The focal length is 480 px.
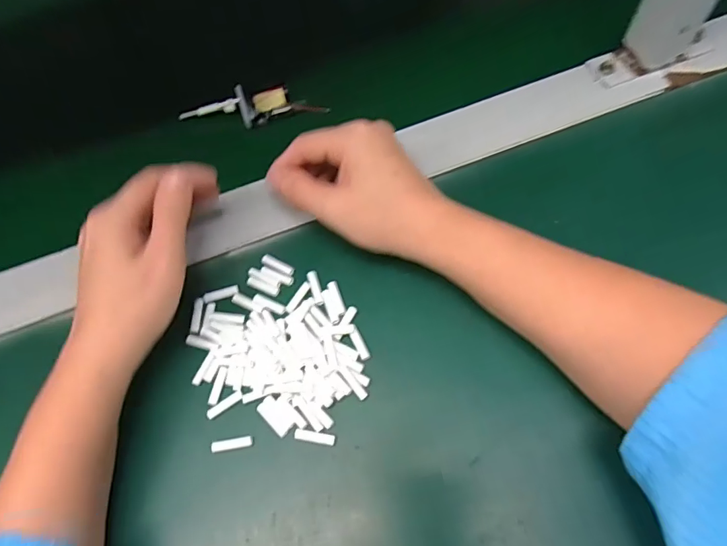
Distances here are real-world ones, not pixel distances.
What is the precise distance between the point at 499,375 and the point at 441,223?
3.73 inches

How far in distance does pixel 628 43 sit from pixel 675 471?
30.7 cm

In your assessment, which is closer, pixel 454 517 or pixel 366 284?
pixel 454 517

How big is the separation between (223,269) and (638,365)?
0.244 meters

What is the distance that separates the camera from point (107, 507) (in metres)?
0.250

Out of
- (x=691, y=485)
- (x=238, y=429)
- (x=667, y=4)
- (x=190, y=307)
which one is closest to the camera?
(x=691, y=485)

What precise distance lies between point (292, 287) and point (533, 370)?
15.4 cm

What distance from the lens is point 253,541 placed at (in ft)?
0.819

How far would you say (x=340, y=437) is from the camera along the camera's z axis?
27.0cm

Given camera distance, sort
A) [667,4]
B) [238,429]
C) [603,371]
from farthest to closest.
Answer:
[667,4]
[238,429]
[603,371]

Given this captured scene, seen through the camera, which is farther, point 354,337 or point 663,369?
point 354,337

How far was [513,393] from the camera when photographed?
0.281 metres

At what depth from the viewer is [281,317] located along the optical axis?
11.87 inches

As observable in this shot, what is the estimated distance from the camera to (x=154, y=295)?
0.815ft

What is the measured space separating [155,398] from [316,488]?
0.359ft

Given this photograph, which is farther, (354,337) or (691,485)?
(354,337)

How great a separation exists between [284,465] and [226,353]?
0.076 meters

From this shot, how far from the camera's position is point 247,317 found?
0.302 m

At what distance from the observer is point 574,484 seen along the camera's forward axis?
0.846 feet

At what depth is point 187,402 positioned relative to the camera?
27.9 centimetres

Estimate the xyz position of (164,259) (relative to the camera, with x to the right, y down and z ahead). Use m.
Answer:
(-0.109, -0.007, 0.254)

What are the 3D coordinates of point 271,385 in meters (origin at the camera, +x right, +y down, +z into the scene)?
(-0.054, 0.066, 0.277)

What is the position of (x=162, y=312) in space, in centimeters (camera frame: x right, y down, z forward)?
(-11.1, 2.2, 25.5)
